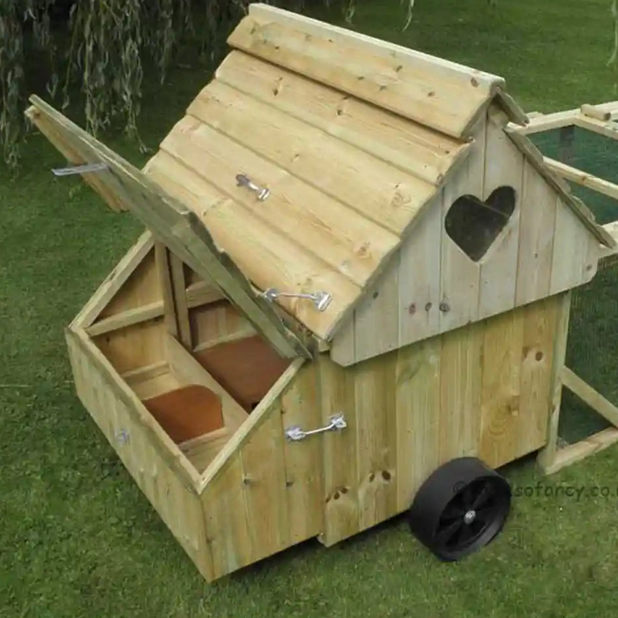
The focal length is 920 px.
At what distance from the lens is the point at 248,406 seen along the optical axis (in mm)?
2496

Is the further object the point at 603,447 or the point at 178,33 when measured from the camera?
the point at 178,33

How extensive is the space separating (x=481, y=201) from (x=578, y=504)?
988 mm

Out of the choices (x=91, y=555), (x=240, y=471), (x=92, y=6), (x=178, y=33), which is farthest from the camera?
(x=178, y=33)

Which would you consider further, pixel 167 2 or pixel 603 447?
pixel 167 2

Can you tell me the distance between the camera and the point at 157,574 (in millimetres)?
2346

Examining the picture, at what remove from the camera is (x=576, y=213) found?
2.18 meters

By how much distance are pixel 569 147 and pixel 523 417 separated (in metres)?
1.15

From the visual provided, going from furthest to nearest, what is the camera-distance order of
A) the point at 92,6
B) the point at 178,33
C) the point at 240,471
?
1. the point at 178,33
2. the point at 92,6
3. the point at 240,471

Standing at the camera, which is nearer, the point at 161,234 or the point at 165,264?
the point at 161,234

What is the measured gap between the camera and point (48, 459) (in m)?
2.77

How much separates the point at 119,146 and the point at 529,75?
317 centimetres

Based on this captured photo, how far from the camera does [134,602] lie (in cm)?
227

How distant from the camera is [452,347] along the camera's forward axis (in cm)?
224

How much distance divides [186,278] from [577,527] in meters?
1.31

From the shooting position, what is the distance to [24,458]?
2.78 metres

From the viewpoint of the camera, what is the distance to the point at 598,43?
748cm

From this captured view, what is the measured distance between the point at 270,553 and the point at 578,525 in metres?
0.86

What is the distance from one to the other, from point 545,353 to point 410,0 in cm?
102

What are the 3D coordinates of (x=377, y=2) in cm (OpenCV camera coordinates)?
(66, -295, 887)

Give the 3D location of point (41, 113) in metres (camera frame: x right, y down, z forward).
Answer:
(-0.63, -0.46, 2.16)

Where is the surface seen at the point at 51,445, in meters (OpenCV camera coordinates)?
(-0.79, 0.42, 2.83)

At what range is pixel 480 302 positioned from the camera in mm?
2142
